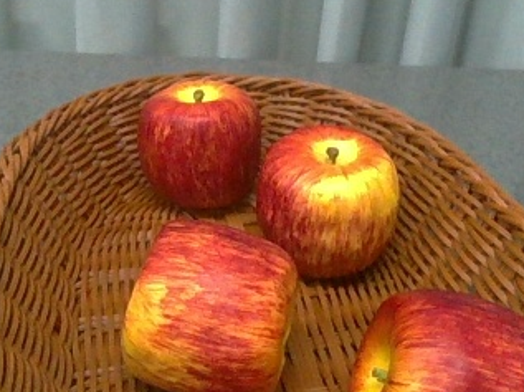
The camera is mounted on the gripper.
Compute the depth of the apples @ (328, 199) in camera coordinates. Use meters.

0.298 meters

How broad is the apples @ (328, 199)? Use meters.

0.067 meters

